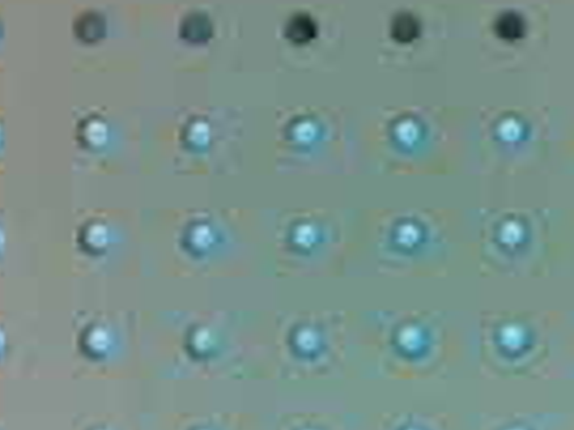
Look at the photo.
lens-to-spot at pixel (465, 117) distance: 31.5 centimeters
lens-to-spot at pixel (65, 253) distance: 32.3 centimeters
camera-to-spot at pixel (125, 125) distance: 32.3 centimeters
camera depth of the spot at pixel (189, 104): 32.2 centimeters
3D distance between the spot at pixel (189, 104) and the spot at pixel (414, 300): 7.2 centimeters
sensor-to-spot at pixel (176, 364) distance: 32.0 centimeters
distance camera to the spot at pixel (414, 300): 31.5 centimeters
